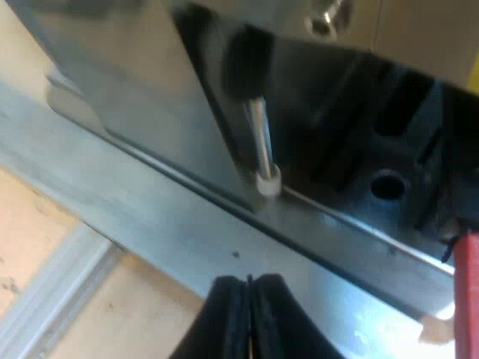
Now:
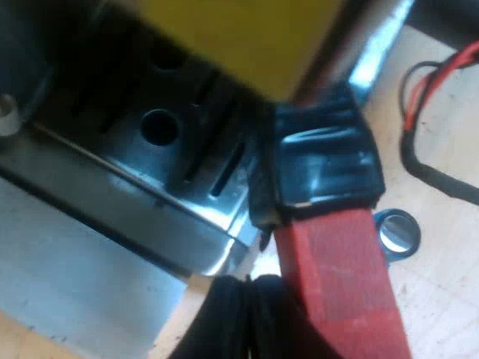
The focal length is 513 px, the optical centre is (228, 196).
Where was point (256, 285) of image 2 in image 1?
on the gripper
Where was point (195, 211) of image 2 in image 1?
[423, 258]
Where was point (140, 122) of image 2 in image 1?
[370, 183]
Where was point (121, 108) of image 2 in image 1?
[352, 171]
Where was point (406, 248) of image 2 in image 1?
out of view
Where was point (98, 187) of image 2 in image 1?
[336, 238]
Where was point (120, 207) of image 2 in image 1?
[356, 255]
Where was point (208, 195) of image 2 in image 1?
[434, 244]
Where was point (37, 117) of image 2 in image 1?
[285, 182]
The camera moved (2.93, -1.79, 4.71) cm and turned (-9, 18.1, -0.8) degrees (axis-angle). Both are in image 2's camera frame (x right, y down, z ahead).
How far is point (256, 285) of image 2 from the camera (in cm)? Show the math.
In image 1: it moves with the camera, so can't triangulate
Depth ≈ 10.9 cm
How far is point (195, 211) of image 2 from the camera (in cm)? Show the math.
In image 1: (423, 258)
Lens distortion: small
Corrected for the turn = (423, 258) rotated by (9, -18.1, 0.8) degrees = (251, 177)
Disparity in x = 251 − 195 = 56 px
Pixels from centre = 251 − 228 = 23 px
Depth = (focal length × move right − pixels from centre × move ahead) ÷ disparity = (513 × 2.93 − 23 × 4.71) ÷ 56 = (1503.09 − 108.33) ÷ 56 = 1394.76 ÷ 56 = 24.9 cm
